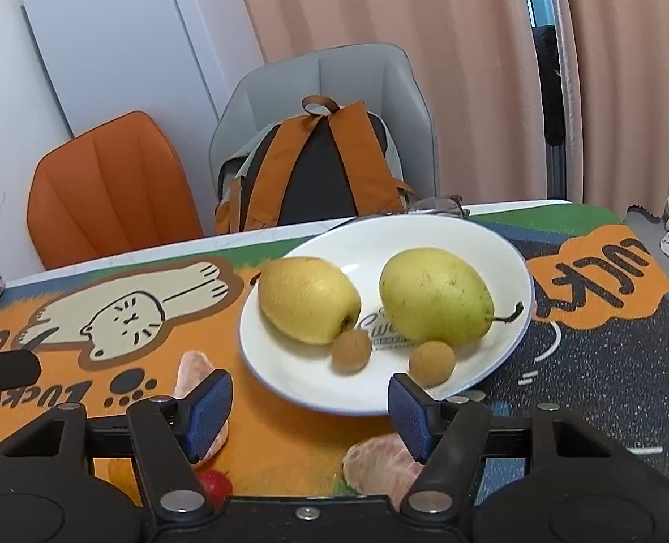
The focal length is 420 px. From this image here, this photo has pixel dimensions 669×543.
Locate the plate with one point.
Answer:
(296, 386)

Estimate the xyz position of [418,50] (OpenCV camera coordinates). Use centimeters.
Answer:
(29.6, -75.4, 128.0)

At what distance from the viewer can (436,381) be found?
24.0 centimetres

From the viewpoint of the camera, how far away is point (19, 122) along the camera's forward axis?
0.899m

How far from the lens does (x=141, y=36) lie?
0.906m

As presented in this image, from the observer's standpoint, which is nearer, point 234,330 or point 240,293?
point 234,330

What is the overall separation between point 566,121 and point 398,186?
111.9 centimetres

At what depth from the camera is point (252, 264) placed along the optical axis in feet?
1.462

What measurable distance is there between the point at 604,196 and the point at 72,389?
1816mm

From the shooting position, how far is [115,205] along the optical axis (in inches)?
41.09

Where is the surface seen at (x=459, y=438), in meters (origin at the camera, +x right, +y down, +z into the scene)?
(0.026, 0.033, 0.078)

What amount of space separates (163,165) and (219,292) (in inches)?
28.06

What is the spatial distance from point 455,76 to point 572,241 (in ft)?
3.855

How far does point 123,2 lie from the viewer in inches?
33.35

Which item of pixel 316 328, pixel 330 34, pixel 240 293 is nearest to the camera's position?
pixel 316 328

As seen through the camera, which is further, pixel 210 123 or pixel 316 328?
pixel 210 123

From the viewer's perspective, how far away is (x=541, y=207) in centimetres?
40.2

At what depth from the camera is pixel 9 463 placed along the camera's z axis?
0.170 feet
